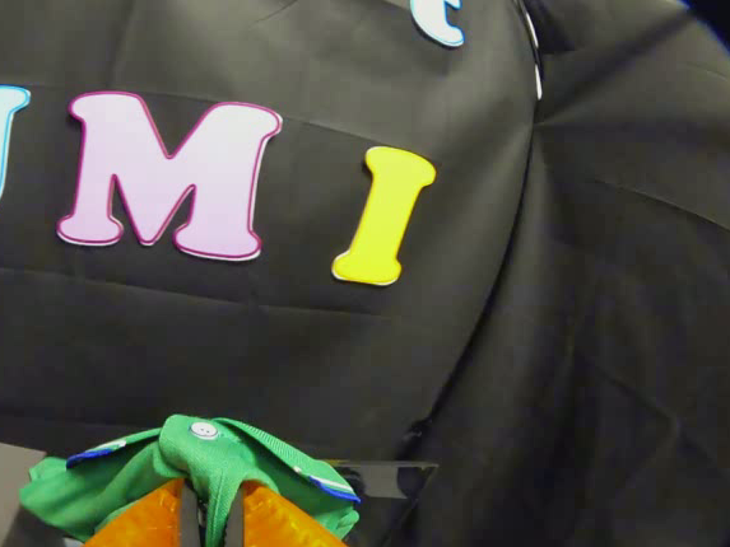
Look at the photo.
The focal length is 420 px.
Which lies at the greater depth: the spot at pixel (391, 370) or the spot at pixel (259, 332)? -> the spot at pixel (391, 370)
